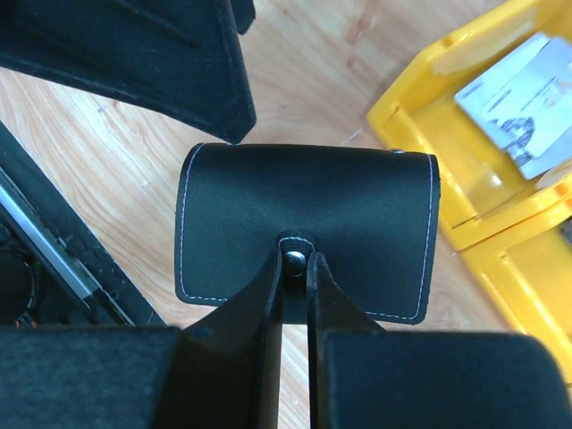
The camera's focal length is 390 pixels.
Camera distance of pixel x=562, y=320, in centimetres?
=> Approx. 26.5 cm
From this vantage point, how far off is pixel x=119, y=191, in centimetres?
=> Approx. 33.6 cm
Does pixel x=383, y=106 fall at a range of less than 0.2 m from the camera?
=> No
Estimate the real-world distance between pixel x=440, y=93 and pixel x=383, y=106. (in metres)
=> Approx. 0.057 m
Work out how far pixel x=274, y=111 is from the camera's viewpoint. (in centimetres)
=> Approx. 32.5 cm
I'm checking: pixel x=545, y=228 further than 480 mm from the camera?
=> No
